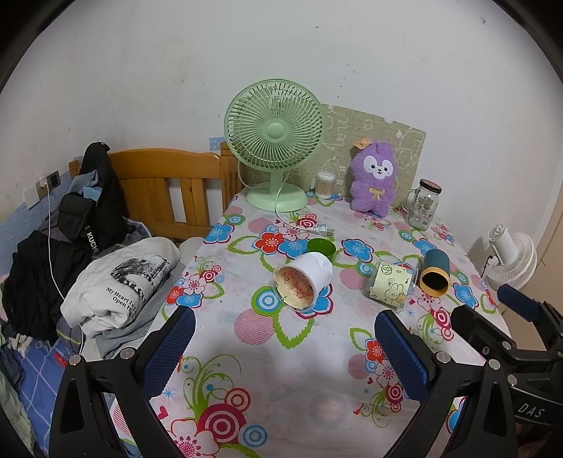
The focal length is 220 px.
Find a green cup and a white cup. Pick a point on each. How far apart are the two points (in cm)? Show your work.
Green cup: at (325, 247), depth ≈ 39.3 cm
White cup: at (303, 288), depth ≈ 33.8 cm
Gap across the image ≈ 8.0 cm
Depth gap = 39.3 − 33.8 = 5.5 cm
Total distance = √(gap across the image² + depth gap²) = √(8.0² + 5.5²) = 9.7 cm
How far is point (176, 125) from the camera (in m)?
0.59
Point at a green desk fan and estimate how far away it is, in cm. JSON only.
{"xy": [274, 121], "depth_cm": 38.5}
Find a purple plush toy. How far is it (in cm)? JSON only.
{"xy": [374, 171], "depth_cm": 54.4}
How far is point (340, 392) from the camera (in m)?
0.21
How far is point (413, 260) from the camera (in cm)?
43.8
